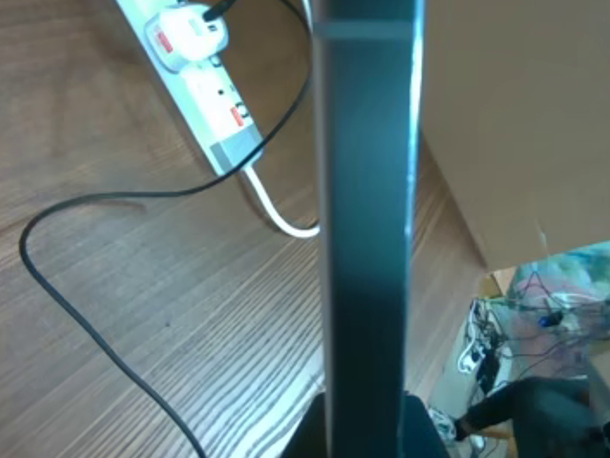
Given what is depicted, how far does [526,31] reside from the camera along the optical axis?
0.72 metres

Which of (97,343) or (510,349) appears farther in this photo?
(510,349)

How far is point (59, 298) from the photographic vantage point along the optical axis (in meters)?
0.41

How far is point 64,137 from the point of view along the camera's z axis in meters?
0.44

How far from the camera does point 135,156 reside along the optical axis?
48.3cm

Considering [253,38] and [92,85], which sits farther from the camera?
[253,38]

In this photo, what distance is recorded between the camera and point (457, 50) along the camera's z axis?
78.4 cm

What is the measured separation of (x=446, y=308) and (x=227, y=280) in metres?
0.40

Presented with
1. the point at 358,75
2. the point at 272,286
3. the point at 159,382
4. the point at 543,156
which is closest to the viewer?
the point at 358,75

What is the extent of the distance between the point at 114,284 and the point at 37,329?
6.4cm

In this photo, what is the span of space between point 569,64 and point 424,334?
40.9 centimetres

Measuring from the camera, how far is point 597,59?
0.69 m

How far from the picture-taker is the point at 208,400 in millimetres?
472

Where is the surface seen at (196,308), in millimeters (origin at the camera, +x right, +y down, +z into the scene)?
(-90, 67, 488)

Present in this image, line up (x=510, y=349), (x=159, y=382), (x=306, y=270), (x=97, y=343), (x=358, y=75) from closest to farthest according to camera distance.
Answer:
(x=358, y=75) < (x=97, y=343) < (x=159, y=382) < (x=306, y=270) < (x=510, y=349)

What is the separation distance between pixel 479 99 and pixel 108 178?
1.817 feet

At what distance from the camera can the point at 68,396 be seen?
1.298 ft

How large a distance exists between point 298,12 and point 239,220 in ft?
1.04

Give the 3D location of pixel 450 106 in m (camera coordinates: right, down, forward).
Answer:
(0.221, -0.186, 0.828)

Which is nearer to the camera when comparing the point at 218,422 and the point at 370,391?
the point at 370,391

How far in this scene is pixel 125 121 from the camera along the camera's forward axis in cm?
48.5

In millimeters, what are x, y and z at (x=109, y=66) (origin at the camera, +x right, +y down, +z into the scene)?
(-161, -136, 488)

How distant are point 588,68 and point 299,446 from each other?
2.514 ft
